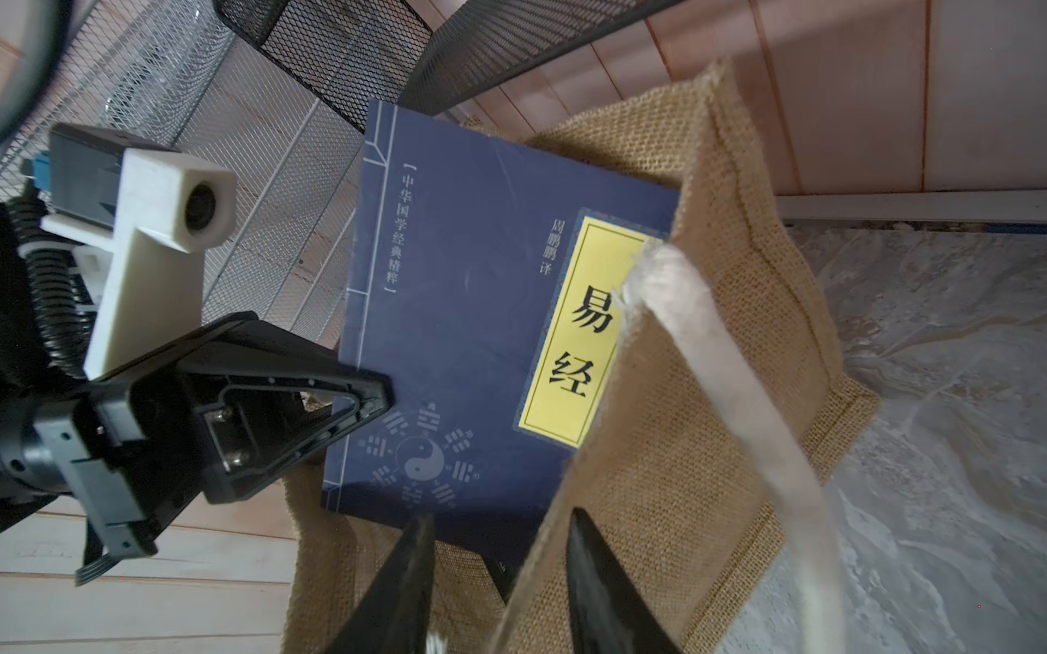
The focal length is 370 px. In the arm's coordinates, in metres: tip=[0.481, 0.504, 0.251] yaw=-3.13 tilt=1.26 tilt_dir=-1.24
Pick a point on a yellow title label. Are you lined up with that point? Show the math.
Yellow title label: at (569, 375)
Spot straight below the gripper: (769, 593)
Offset right in the picture ≈ 0.003 m
Offset up in the picture ≈ 0.056 m
Picture right, in the arm's axes = (cos(yaw), sin(yaw)) = (cos(-3.13), sin(-3.13)) = (-1.000, -0.012)
Picture up, in the arm's axes = (-sin(yaw), cos(yaw)) = (0.012, -1.000)
Move = offset right * picture right + offset up * picture up = 0.003 * (-1.000, -0.012) + 0.056 * (0.012, -1.000) = (-0.002, -0.056) m
New position = tip + move = (0.481, 0.504) + (-0.002, -0.056) = (0.479, 0.448) m
Distance to move = sqrt((-0.002)^2 + (-0.056)^2) = 0.056 m
Lined up (within 0.02 m)? 0.056 >= 0.02, so no
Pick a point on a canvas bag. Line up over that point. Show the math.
Canvas bag: at (663, 480)
Spot straight below the gripper: (769, 593)
Offset right in the picture ≈ 0.008 m (measured in the arm's xy plane; from this camera angle, the point appears left of the landing spot)
Offset up in the picture ≈ 0.029 m
Picture right, in the arm's axes = (cos(yaw), sin(yaw)) = (cos(-3.13), sin(-3.13)) = (-1.000, -0.012)
Picture up, in the arm's axes = (-sin(yaw), cos(yaw)) = (0.012, -1.000)
Move = offset right * picture right + offset up * picture up = 0.008 * (-1.000, -0.012) + 0.029 * (0.012, -1.000) = (-0.008, -0.029) m
New position = tip + move = (0.481, 0.504) + (-0.008, -0.029) = (0.473, 0.475) m
Distance to move = sqrt((-0.008)^2 + (-0.029)^2) = 0.030 m
Lined up already (within 0.02 m)? 0.030 >= 0.02, so no
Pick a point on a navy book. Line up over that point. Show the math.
Navy book: at (499, 235)
Spot straight below the gripper: (769, 593)
Offset right in the picture ≈ 0.013 m (measured in the arm's xy plane; from this camera angle, the point appears left of the landing spot)
Offset up in the picture ≈ 0.084 m
Picture right, in the arm's axes = (cos(yaw), sin(yaw)) = (cos(-3.13), sin(-3.13)) = (-1.000, -0.012)
Picture up, in the arm's axes = (-sin(yaw), cos(yaw)) = (0.012, -1.000)
Move = offset right * picture right + offset up * picture up = 0.013 * (-1.000, -0.012) + 0.084 * (0.012, -1.000) = (-0.012, -0.084) m
New position = tip + move = (0.481, 0.504) + (-0.012, -0.084) = (0.469, 0.420) m
Distance to move = sqrt((-0.012)^2 + (-0.084)^2) = 0.085 m
Lined up already (within 0.02 m)? 0.085 >= 0.02, so no
